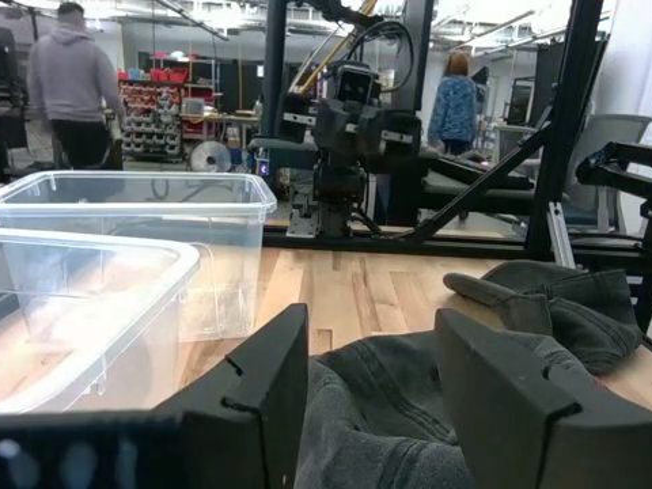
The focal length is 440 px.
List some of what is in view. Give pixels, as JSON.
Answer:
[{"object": "stacked caps", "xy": [375, 406]}]

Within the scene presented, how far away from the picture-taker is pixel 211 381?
0.07 meters

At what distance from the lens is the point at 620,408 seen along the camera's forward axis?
0.06m

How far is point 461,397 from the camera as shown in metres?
0.09

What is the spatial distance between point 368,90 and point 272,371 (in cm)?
51.3

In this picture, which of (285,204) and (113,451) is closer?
(113,451)

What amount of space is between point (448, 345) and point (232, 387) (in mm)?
50

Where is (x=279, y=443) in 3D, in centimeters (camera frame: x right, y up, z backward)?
(-0.8, -3.3, -7.3)

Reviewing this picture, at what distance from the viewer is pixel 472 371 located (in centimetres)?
8.3

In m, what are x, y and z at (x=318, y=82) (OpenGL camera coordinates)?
(-0.009, 0.210, -0.572)

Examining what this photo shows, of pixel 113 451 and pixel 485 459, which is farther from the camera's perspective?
pixel 485 459

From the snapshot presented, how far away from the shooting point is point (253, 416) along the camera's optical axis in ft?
0.19

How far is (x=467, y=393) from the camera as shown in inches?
3.36

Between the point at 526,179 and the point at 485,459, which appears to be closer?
the point at 485,459

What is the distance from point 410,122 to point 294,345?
1.797 ft

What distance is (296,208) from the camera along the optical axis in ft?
2.27

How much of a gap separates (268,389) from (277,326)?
27 millimetres

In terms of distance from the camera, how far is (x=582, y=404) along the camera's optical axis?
0.06 metres
